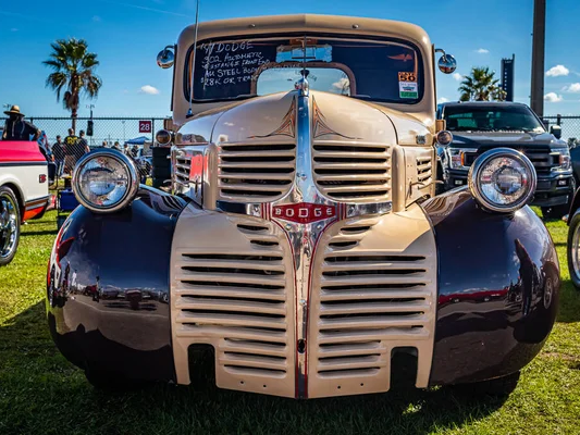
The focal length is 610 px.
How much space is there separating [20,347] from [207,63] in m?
2.30

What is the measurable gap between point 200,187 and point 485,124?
319 inches

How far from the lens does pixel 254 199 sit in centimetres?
276

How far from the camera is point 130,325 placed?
2.70 m

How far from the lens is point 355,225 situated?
271cm

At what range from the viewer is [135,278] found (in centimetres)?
269

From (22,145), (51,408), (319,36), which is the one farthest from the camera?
(22,145)

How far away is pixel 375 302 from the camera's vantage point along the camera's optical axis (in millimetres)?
2594

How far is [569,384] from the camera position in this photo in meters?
3.43

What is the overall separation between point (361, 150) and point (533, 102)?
13080 millimetres

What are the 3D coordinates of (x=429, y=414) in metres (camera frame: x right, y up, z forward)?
(0.69, -0.98, 2.99)

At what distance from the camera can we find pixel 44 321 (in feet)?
15.6

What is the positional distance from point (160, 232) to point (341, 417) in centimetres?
124

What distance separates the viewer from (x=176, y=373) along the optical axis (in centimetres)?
272

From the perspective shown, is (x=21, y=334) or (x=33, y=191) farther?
(x=33, y=191)

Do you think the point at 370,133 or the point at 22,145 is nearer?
the point at 370,133

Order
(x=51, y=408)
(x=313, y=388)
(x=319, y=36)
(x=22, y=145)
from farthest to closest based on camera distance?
(x=22, y=145)
(x=319, y=36)
(x=51, y=408)
(x=313, y=388)

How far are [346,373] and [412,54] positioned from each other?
238cm

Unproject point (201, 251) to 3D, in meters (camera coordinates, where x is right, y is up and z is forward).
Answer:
(-0.39, -0.15, 2.66)

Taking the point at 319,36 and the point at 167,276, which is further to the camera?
the point at 319,36

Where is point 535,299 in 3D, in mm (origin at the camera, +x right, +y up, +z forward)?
(1104, -369, 2700)

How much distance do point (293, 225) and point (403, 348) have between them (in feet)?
2.36

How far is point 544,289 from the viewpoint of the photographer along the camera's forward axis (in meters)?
2.73
